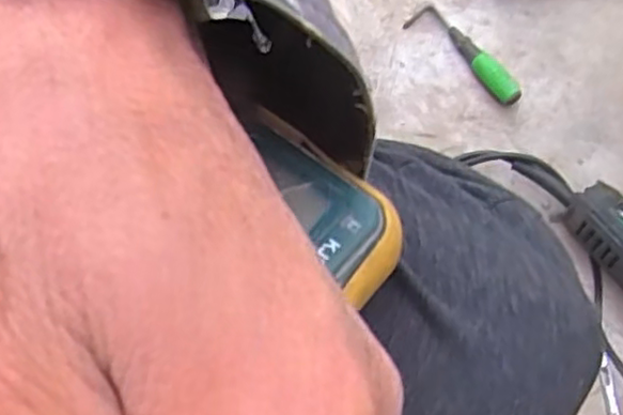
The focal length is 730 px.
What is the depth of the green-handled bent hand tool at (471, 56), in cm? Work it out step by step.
Edge pixels: (414, 13), (520, 97)
Physical size parallel to the image plane: about 13.3 cm
Apparent size = sqrt((520 - 414)^2 + (97 - 13)^2) = 135 px
Depth = focal length * physical size / apparent size = 730 * 13.3 / 135 = 71.9 cm
